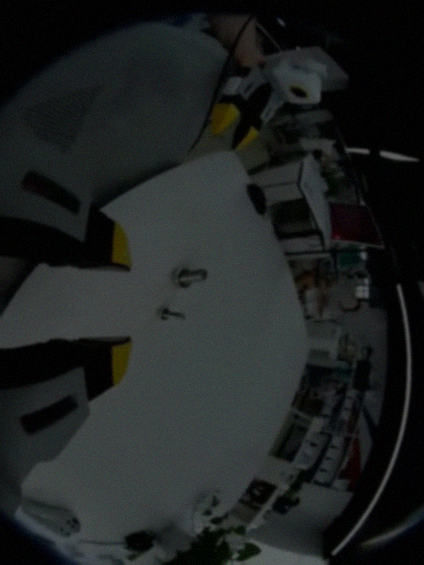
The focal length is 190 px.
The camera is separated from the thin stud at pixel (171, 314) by 0.9 feet.
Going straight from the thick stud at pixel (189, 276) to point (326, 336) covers 11.7 feet.
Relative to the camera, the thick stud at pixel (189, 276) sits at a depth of 1.0 feet.
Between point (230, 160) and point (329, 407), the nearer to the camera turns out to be point (230, 160).
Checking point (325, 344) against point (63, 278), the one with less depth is point (63, 278).
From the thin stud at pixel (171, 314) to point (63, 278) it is 0.6 feet.
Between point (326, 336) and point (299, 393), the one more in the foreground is point (326, 336).
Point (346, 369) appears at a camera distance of 9.6 feet.
